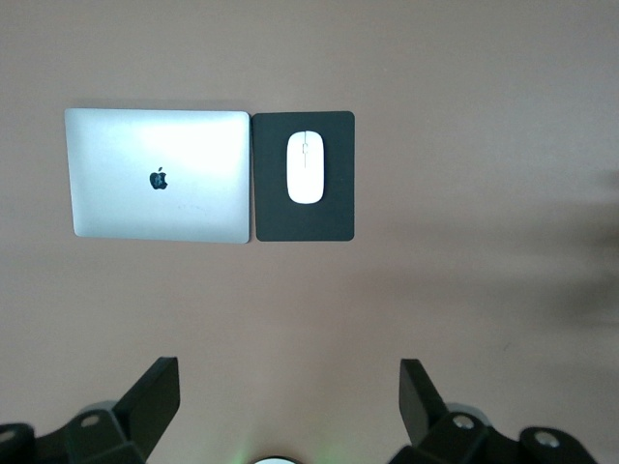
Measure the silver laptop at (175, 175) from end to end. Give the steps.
Physical span ≈ 30.5 cm
Endpoints: (69, 174), (248, 177)
Span in pixels = √((248 - 69)² + (177 - 174)²) = 179 px
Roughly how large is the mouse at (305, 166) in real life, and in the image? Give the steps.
Physical span ≈ 11.5 cm
Endpoints: (305, 130), (305, 203)
Span in pixels = 203 - 130 = 73 px
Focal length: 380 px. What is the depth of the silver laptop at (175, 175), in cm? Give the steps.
Depth = focal length · physical span / span in pixels = 380 · 30.5 / 179 = 64.7 cm
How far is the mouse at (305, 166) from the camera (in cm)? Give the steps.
Depth = focal length · physical span / span in pixels = 380 · 11.5 / 73 = 59.9 cm
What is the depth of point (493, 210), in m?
0.607
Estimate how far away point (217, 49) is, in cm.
58.1
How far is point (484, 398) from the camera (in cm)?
66.9
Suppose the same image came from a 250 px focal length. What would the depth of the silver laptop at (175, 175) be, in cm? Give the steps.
Depth = focal length · physical span / span in pixels = 250 · 30.5 / 179 = 42.6 cm
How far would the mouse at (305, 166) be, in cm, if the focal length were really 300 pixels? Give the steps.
Depth = focal length · physical span / span in pixels = 300 · 11.5 / 73 = 47.3 cm
